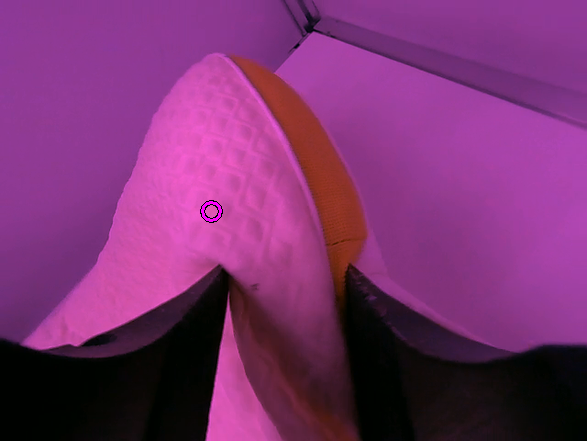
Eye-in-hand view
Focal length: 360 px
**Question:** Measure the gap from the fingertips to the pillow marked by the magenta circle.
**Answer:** 3.9 centimetres.

